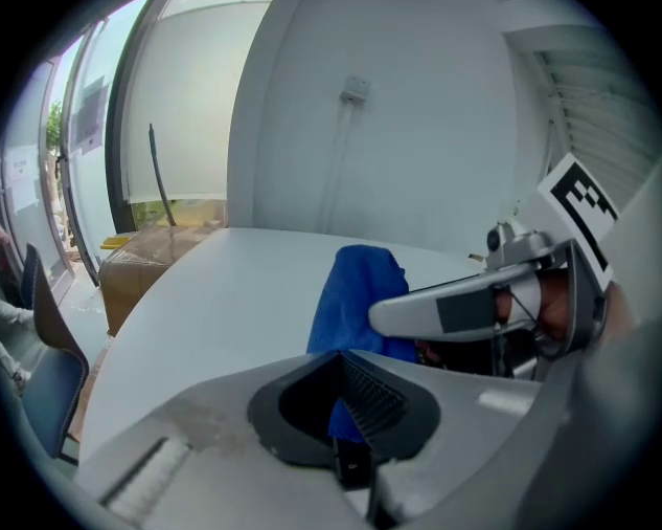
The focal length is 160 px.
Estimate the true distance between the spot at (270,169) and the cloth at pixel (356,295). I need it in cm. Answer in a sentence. The segment joining the spot at (270,169) and the cloth at pixel (356,295) has a length of 52.5 centimetres.
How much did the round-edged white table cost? Can't tell from the photo.
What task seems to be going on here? Handling a blue cloth with grippers.
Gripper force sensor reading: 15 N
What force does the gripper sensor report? 15 N
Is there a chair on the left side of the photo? Yes, there is a chair on the left side.
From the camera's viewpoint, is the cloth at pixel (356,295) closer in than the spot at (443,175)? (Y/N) Y
